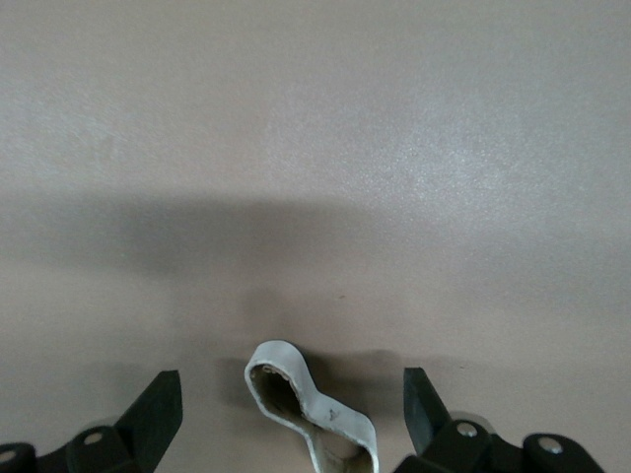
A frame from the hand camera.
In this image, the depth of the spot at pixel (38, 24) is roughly 5.9 inches.
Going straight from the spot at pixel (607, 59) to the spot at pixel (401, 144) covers 3.3 inches.
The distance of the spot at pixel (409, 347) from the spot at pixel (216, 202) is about 4.0 inches.
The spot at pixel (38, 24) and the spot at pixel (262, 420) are 7.4 inches apart.
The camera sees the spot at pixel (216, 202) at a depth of 6.1 inches.
